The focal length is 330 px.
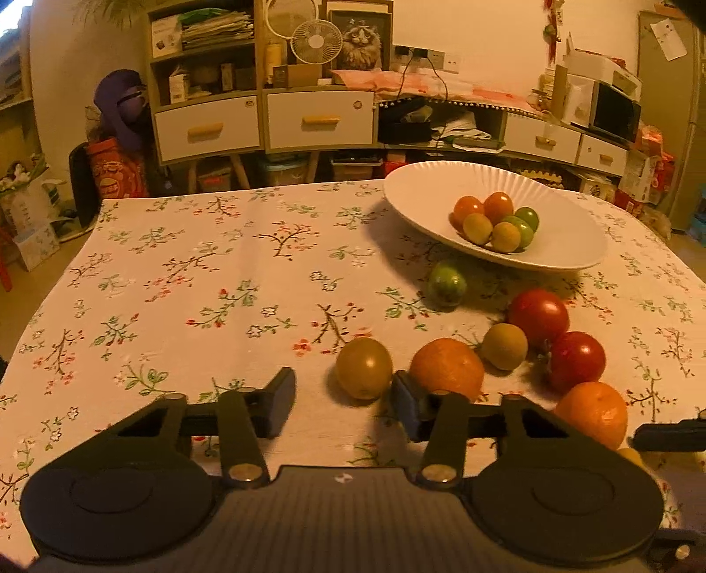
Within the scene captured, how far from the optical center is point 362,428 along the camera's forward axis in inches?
5.76

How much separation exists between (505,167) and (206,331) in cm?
137.6

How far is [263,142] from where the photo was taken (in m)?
1.00

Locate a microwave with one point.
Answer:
(615,115)

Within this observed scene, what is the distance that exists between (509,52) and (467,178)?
1420 millimetres

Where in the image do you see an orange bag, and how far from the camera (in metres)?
(115, 169), 0.943 metres

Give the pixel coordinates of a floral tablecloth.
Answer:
[185,282]

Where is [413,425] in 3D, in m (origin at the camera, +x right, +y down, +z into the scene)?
(0.024, 0.041, 0.104)

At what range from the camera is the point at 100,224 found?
294 millimetres

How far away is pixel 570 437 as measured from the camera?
0.200 ft

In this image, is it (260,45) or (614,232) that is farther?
(260,45)

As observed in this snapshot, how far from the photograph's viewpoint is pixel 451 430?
0.08 meters

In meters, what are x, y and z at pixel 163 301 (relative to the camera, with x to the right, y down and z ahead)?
(-0.127, -0.001, 0.207)

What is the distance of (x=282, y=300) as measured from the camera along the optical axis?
21.2 centimetres

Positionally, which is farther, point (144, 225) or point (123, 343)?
point (144, 225)

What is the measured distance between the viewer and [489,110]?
1.06 metres

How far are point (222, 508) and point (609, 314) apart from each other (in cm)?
28.3

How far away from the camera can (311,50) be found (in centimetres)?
91.8

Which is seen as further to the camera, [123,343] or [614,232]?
[614,232]

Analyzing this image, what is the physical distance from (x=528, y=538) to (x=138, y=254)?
322mm
